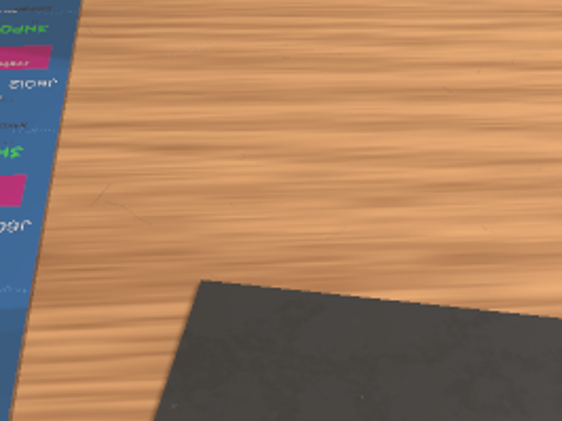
Input: Given 9.3 inches, is the spot at pixel (x=136, y=371) nearer the camera than that?
Output: No
Input: Given 30 inches, is the spot at pixel (x=535, y=269) nearer the camera than that?
Output: Yes
Input: Given 50 inches, is the spot at pixel (x=146, y=176) nearer the camera than that?
Output: Yes
Input: Given 10 inches, is the spot at pixel (x=216, y=72) nearer the camera than that?
Output: No
